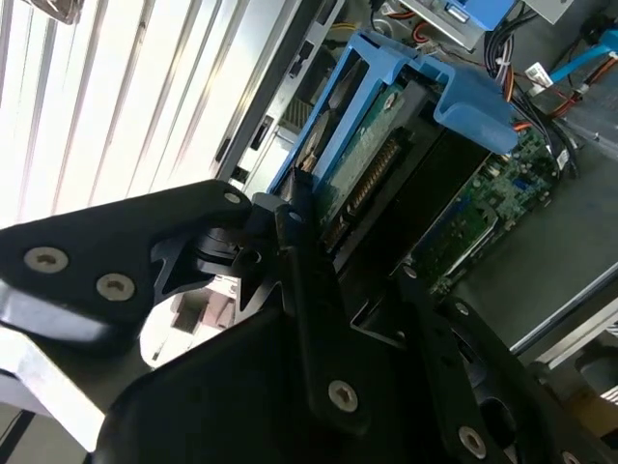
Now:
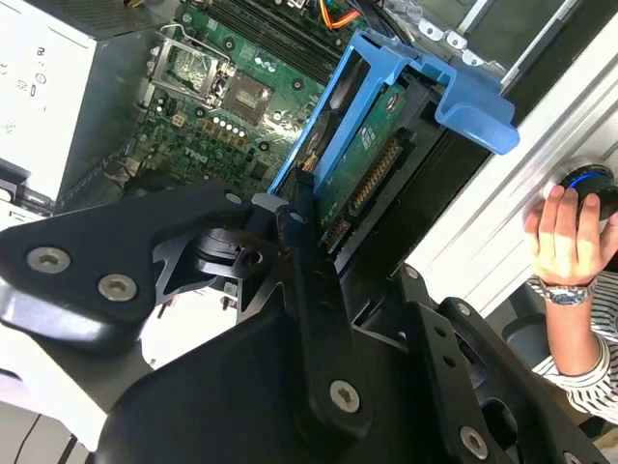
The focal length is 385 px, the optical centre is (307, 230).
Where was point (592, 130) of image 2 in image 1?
out of view
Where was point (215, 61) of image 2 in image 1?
hidden
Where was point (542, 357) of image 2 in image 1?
[612, 385]
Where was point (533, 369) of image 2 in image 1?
[602, 396]
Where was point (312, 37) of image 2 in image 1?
hidden
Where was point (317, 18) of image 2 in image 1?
hidden
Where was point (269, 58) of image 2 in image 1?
hidden
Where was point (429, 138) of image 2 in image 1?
moved
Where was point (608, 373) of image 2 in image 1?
out of view
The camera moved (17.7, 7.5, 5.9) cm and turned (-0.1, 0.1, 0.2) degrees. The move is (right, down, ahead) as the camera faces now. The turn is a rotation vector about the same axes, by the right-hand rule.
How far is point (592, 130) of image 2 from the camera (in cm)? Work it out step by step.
In image 1: out of view, so can't triangulate
Depth ≈ 42.9 cm
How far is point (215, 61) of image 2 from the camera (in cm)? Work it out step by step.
In image 1: hidden, so can't triangulate
Depth ≈ 36.6 cm
